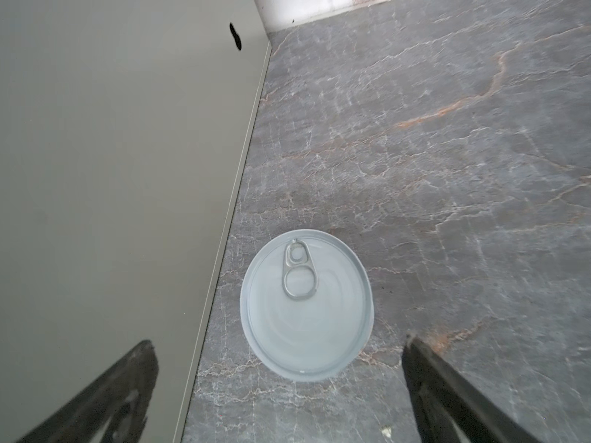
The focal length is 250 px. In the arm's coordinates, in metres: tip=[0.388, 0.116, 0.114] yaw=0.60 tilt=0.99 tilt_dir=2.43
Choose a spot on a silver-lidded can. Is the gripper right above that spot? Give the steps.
Silver-lidded can: pixel (305, 292)
Where the gripper would land: (306, 354)
Offset right in the image: about 0.001 m
Offset up in the image: about 0.028 m
Image right, in the arm's axes = (cos(yaw), sin(yaw)) = (cos(0.60), sin(0.60)) = (0.825, 0.565)
Image up, in the arm's axes = (-sin(yaw), cos(yaw)) = (-0.565, 0.825)
Move = offset right * image right + offset up * image up = 0.001 * (0.825, 0.565) + 0.028 * (-0.565, 0.825) = (-0.015, 0.024) m
Target = tip + move = (0.388, 0.116) + (-0.015, 0.024) = (0.373, 0.140) m
Length of the move = sqrt((-0.015)^2 + 0.024^2) = 0.028 m
Lined up (within 0.02 m)? 0.028 >= 0.02, so no
